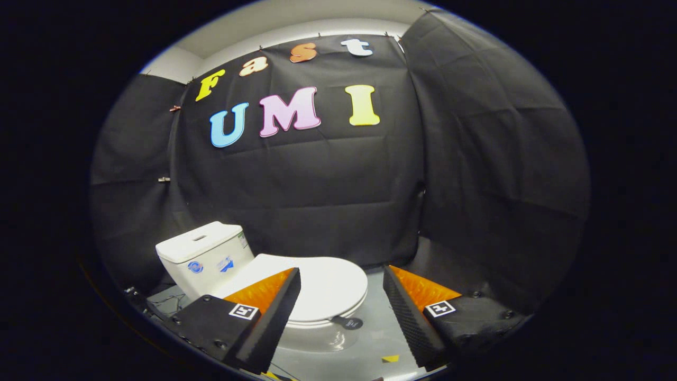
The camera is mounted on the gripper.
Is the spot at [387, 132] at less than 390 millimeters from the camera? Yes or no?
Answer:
no
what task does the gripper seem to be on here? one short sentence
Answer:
It seems to be doing something with the toilet, possibly lifting or lowering the lid.
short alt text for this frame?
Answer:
Fisheye gripper view, Fast UMI backdrop
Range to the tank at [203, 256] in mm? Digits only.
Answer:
370
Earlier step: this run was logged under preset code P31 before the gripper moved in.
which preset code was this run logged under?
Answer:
P31
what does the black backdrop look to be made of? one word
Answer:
Fabric
